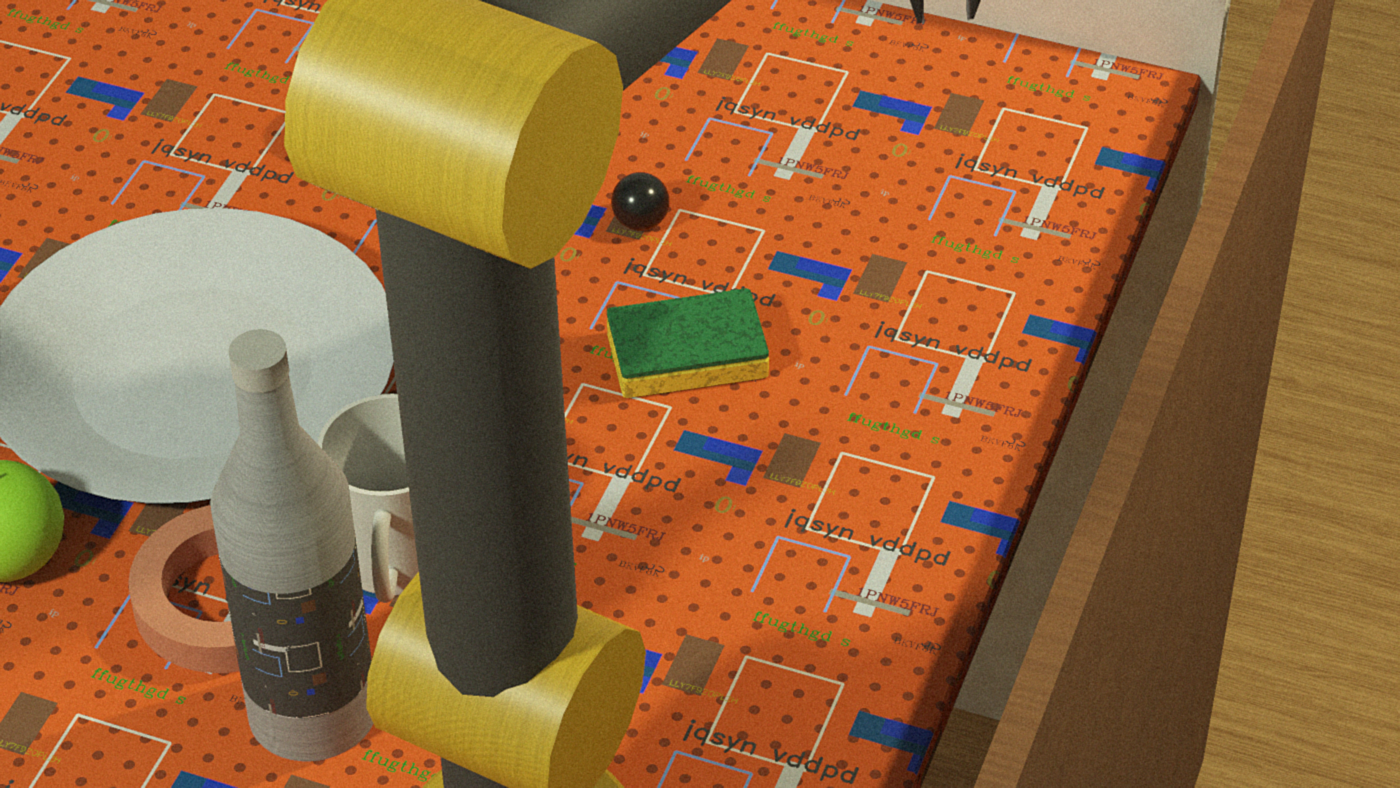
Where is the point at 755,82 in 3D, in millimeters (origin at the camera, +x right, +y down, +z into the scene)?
(40, -222, 2257)

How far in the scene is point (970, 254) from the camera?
213.0 cm

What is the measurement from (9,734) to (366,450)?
0.900 feet

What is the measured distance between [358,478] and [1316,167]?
1678 millimetres

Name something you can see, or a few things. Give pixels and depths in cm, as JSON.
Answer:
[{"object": "plate", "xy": [160, 340], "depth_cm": 207.4}, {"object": "ball", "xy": [640, 201], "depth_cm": 212.1}]

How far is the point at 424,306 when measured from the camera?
141.1 centimetres

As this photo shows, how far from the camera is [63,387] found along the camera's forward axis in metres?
2.04

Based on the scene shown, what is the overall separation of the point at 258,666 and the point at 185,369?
1.087ft

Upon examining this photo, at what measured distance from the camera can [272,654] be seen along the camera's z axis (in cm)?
176.9

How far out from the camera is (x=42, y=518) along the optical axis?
1.90 meters

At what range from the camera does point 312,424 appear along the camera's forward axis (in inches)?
79.12

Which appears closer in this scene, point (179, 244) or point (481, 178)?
point (481, 178)

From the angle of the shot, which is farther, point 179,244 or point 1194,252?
point 179,244

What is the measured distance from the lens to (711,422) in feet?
6.64

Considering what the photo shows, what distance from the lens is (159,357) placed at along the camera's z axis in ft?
6.77

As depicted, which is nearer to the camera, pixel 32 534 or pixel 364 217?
pixel 32 534

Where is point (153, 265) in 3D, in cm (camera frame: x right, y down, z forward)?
(-36.5, -8.6, 211.4)

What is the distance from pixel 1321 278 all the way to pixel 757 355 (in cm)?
135.5
